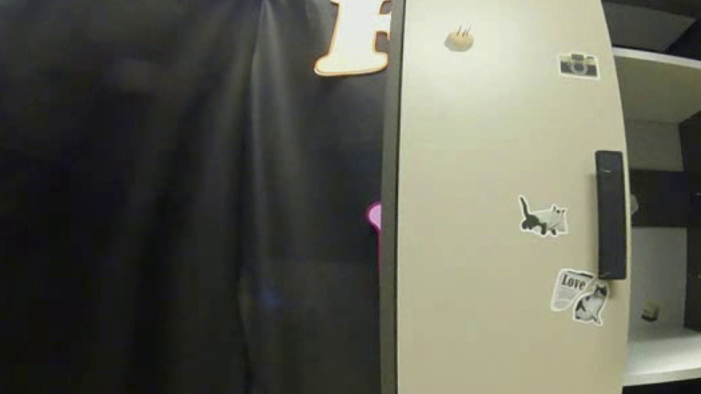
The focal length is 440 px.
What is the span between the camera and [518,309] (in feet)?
1.257

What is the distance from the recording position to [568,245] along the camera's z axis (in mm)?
383

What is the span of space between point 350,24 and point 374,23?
57 mm

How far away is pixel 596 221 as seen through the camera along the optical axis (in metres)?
0.381

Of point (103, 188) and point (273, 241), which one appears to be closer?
point (103, 188)

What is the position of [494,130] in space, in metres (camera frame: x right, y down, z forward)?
(0.146, -0.082, 0.420)

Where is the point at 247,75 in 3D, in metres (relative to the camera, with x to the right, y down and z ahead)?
(-0.247, -0.323, 0.946)

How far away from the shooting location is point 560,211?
39.1 centimetres

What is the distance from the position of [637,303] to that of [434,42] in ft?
1.933

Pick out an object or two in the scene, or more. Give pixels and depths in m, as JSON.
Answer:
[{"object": "shelves", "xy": [688, 351], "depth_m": 0.412}, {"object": "black vertical handle", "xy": [610, 215], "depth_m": 0.357}]

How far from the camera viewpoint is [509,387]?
0.370 metres

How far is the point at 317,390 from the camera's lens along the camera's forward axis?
84.0cm

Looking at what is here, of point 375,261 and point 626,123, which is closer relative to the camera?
point 626,123

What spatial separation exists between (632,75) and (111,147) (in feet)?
2.398

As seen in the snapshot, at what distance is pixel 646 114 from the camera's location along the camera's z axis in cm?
59.0

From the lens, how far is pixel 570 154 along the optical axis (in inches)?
15.69

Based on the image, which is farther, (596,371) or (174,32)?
(174,32)

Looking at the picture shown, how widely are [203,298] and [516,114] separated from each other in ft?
2.100
